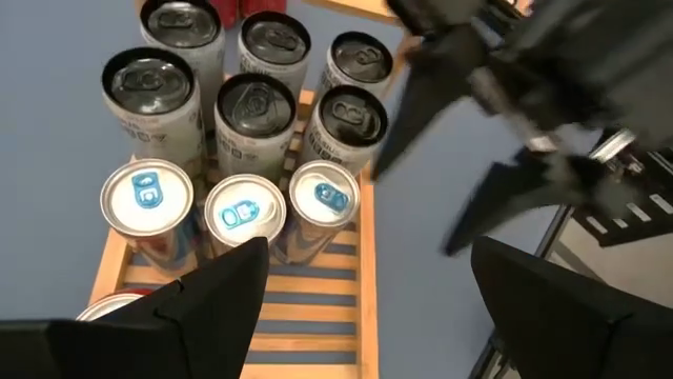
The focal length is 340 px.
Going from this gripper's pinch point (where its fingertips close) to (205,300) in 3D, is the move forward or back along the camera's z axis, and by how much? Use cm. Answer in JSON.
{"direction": "back", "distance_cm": 4.3}

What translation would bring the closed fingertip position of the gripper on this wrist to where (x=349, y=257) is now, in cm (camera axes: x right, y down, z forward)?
(0.1, 4.9, 25.4)

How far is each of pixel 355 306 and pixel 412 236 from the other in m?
0.110

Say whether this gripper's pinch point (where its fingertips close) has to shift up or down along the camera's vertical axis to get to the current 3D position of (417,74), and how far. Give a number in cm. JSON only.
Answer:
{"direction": "up", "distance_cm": 8.5}

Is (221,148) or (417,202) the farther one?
(417,202)

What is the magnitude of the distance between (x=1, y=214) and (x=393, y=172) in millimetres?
383

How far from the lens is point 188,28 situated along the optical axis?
235 mm

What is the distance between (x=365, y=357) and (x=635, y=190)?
65.8 centimetres

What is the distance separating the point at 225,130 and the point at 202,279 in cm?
16.8

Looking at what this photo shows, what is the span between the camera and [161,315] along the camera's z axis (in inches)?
2.34

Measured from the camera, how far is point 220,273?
0.256ft

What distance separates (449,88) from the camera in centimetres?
17.7

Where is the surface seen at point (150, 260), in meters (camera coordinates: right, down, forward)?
(-0.146, 0.052, 0.262)

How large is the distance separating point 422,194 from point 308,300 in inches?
7.64

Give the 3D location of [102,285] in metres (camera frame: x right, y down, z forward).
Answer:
(-0.200, 0.078, 0.284)

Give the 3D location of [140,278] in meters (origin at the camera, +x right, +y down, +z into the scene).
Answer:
(-0.178, 0.076, 0.302)

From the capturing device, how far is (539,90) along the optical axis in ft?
0.585

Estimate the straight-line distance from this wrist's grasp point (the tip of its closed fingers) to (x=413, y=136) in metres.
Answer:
0.101

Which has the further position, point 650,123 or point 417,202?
point 417,202

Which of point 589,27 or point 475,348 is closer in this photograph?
point 589,27

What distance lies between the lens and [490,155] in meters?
0.492

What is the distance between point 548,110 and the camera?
0.594ft

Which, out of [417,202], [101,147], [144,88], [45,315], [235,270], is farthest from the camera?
[417,202]

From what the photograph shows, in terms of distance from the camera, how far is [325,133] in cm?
24.5

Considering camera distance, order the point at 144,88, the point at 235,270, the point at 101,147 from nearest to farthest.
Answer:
the point at 235,270, the point at 144,88, the point at 101,147

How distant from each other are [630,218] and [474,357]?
582 millimetres

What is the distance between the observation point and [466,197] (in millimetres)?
449
